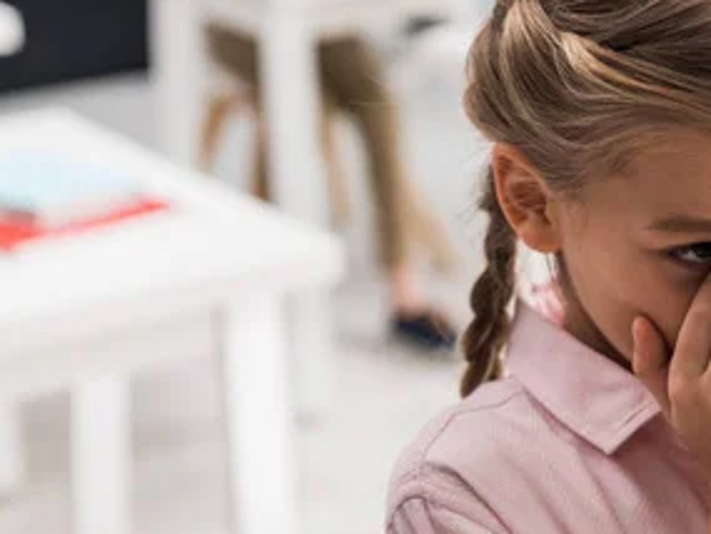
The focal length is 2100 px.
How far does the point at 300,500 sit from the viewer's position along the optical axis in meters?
2.96

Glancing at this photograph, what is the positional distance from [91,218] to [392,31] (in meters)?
2.89

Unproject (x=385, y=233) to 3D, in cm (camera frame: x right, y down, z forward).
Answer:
(5, -6, 357)

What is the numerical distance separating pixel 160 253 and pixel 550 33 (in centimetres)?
111

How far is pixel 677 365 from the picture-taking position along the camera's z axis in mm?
871

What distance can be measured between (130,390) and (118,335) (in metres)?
1.48

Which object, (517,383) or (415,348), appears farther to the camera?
(415,348)

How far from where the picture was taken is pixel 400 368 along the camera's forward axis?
3.44 metres

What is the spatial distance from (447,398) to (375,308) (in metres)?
0.44

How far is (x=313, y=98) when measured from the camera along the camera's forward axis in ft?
10.4

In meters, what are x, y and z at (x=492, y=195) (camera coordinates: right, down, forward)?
(0.07, -0.04, 1.05)

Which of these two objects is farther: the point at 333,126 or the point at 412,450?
the point at 333,126

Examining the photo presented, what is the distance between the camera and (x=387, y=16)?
10.6 ft

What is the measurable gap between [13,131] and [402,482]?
147cm

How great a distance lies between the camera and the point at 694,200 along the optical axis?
881 millimetres

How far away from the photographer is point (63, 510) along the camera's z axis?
9.79 ft

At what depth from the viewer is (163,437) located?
320 centimetres

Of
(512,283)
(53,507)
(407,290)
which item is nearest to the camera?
(512,283)

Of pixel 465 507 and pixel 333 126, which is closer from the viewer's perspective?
pixel 465 507

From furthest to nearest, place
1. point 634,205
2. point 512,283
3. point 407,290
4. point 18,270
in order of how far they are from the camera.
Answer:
1. point 407,290
2. point 18,270
3. point 512,283
4. point 634,205

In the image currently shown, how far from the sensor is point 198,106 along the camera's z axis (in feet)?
11.3

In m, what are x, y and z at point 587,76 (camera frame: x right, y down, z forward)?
(0.10, -0.08, 0.89)

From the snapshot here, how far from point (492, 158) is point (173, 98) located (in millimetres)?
2502
